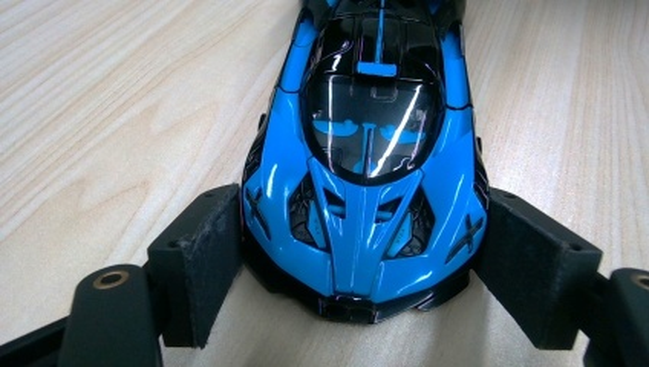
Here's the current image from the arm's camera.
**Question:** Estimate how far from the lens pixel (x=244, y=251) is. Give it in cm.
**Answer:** 8.8

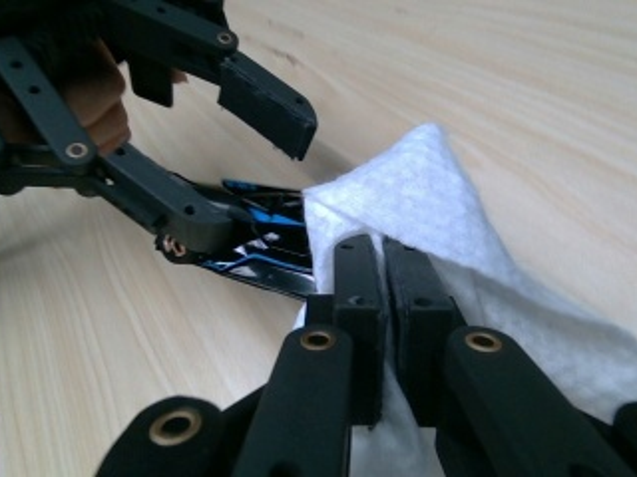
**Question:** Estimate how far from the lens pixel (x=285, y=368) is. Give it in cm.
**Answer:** 6.2

